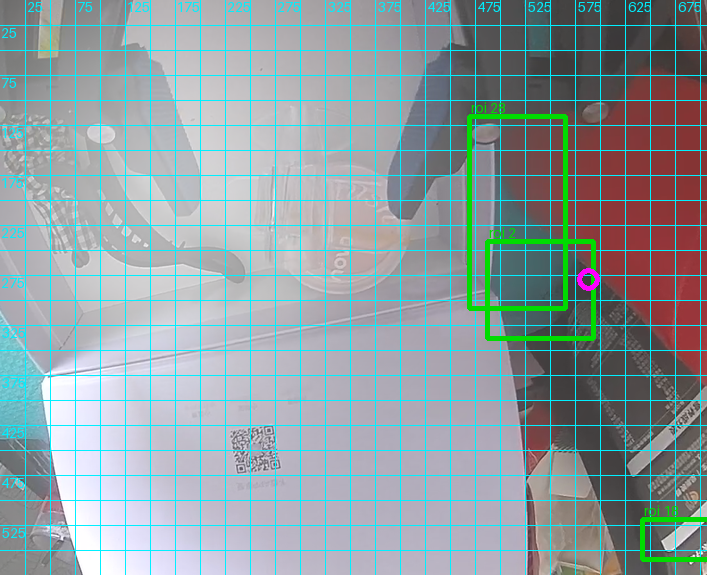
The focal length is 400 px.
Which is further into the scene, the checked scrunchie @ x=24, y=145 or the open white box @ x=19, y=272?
the open white box
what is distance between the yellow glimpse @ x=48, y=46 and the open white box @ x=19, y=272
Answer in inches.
4.3 in
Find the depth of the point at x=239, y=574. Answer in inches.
5.2 in
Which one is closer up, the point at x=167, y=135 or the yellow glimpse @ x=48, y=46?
the point at x=167, y=135
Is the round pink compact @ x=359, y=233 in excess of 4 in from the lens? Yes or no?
yes
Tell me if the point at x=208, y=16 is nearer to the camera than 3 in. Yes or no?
no
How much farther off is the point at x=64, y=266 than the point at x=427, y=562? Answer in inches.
1.5 in
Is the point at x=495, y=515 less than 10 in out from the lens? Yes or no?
yes
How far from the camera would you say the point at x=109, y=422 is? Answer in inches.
5.7 in
